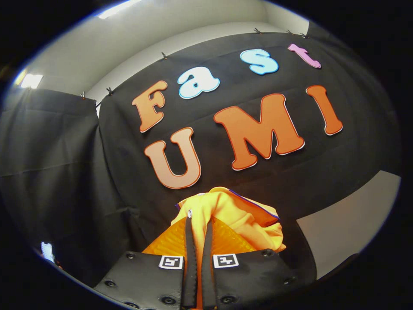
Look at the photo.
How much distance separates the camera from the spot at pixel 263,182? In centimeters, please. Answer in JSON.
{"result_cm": 59.4}
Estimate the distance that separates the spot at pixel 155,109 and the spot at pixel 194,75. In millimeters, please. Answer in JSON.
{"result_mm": 309}
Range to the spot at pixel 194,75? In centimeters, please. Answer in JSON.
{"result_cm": 64.9}
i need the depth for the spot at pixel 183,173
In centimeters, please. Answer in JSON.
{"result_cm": 67.6}
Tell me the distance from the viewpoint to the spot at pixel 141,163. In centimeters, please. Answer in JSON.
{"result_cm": 73.8}
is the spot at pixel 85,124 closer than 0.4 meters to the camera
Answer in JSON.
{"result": false}
